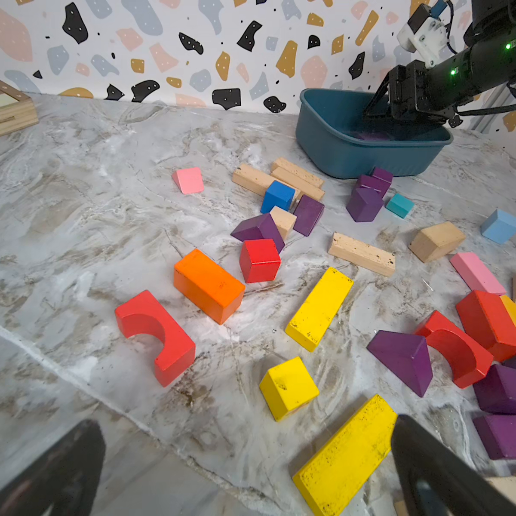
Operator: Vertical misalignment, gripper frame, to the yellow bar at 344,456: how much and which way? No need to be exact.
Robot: Down by 0.10 metres.
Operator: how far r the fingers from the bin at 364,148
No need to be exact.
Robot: 0.41 metres.
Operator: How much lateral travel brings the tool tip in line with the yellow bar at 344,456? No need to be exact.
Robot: Right by 0.06 metres.
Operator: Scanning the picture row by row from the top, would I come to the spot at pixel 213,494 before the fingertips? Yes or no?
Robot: No.
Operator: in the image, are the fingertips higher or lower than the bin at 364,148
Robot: Lower.
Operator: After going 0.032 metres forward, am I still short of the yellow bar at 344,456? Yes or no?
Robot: Yes.
